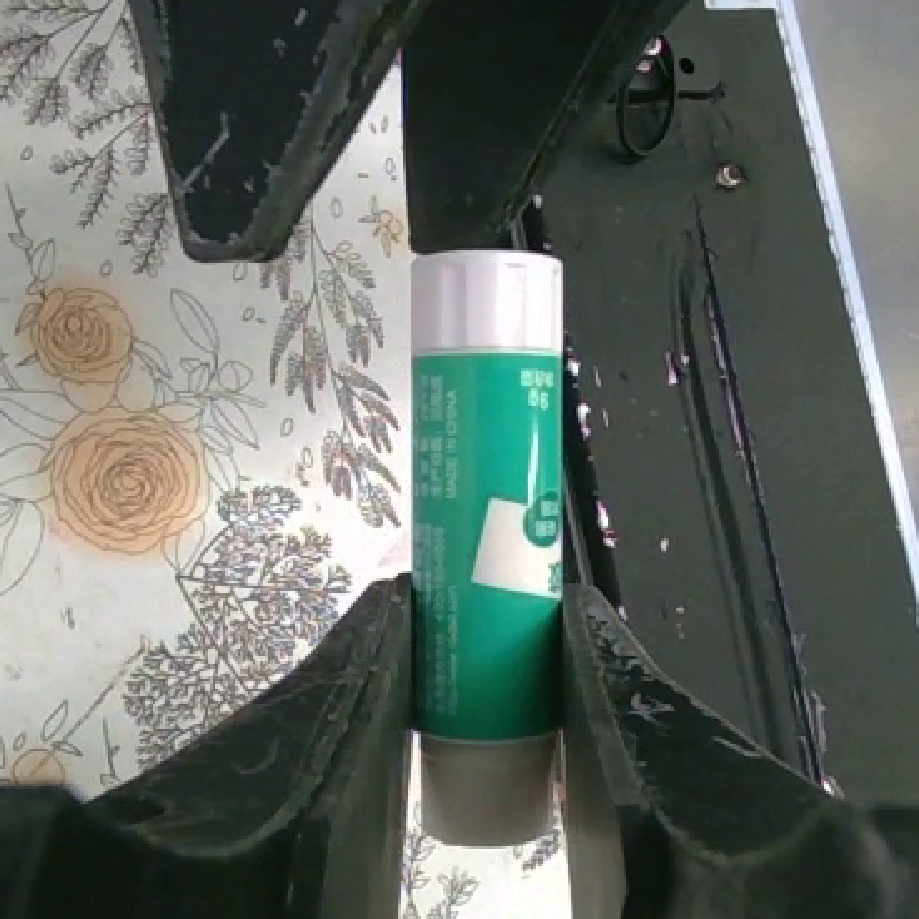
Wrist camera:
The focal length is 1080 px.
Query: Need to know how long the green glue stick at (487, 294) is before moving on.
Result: Roughly 7.3 centimeters.
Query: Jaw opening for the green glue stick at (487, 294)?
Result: Roughly 1.8 centimeters.
